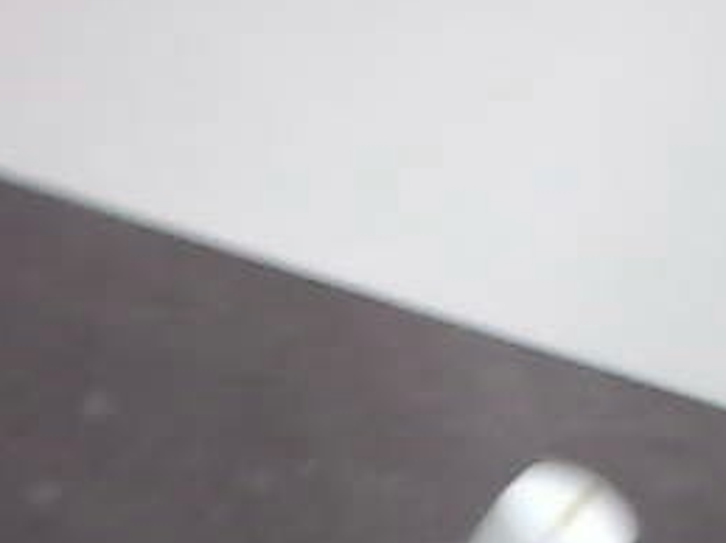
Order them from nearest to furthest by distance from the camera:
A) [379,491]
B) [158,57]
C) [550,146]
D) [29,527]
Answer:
[29,527] → [379,491] → [158,57] → [550,146]

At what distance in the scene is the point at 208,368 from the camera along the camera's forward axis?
2.203ft

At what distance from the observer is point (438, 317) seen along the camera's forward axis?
82.9 centimetres

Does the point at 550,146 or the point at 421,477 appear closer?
the point at 421,477

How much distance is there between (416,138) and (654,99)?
0.15m

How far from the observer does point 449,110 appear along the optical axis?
75.7 centimetres

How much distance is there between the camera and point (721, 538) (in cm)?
73.0

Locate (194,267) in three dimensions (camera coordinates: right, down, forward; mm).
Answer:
(-94, -1, 753)

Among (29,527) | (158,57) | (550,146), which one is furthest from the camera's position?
(550,146)

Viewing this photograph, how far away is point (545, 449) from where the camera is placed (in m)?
0.74

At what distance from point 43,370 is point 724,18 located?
42.9cm

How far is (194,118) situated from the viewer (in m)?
0.75

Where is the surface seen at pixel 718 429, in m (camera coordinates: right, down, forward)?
(0.247, 0.109, 0.862)

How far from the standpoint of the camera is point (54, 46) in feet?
2.36

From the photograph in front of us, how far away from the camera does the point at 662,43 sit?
751 millimetres

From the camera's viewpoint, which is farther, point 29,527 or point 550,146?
point 550,146

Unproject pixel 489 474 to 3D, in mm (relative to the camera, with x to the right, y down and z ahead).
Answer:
(68, 111, 688)

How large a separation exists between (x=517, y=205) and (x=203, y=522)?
0.32 meters

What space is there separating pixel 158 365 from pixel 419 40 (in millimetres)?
235

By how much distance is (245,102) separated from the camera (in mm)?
744

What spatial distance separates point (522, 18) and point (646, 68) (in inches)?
3.26

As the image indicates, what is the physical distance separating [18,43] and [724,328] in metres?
0.48

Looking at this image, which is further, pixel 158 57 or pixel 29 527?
pixel 158 57
